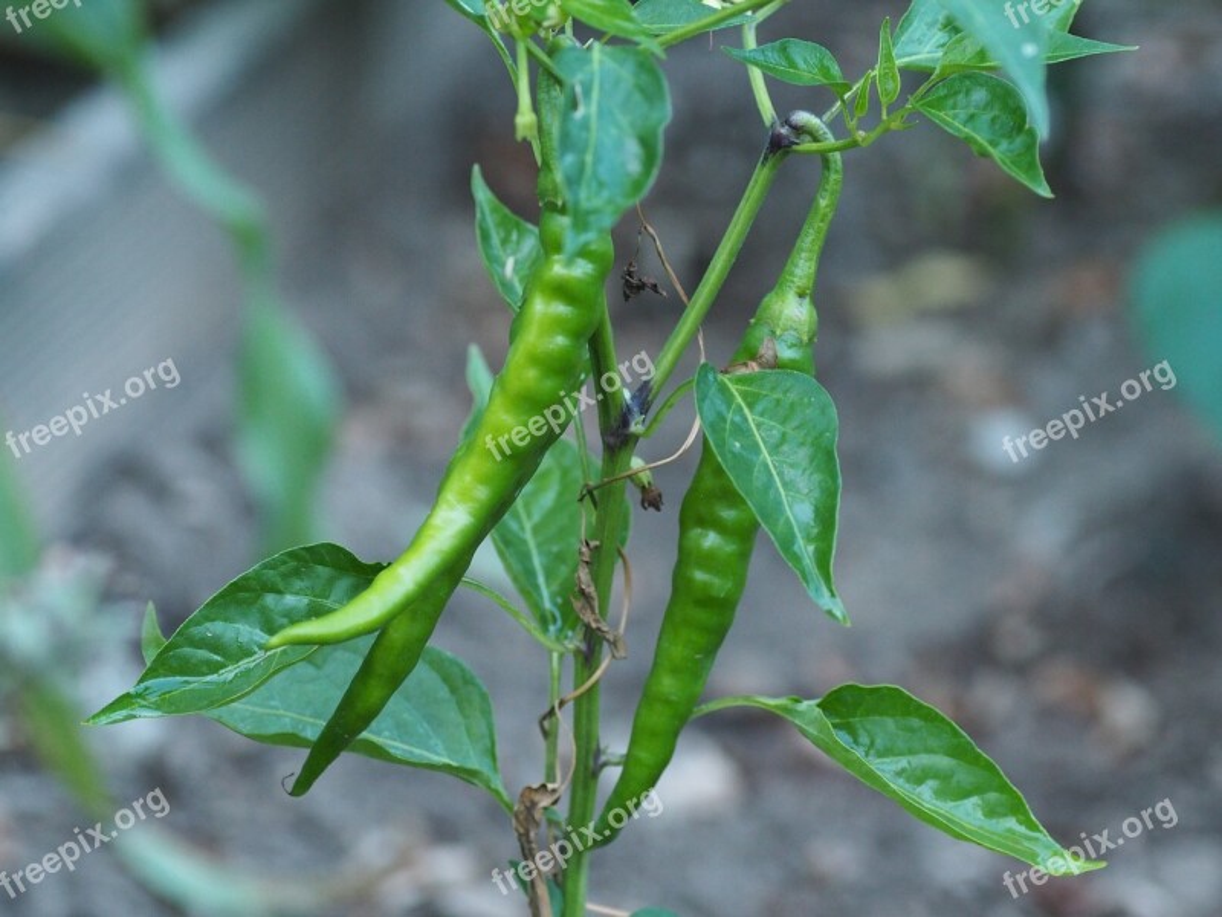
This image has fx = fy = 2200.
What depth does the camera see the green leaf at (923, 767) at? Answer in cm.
Around 36.7 centimetres.
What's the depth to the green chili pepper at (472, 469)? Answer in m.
Around 0.342 metres.
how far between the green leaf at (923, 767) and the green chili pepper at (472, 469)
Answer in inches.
Around 3.6 inches.
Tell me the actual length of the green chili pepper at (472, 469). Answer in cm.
Around 11.7 centimetres.
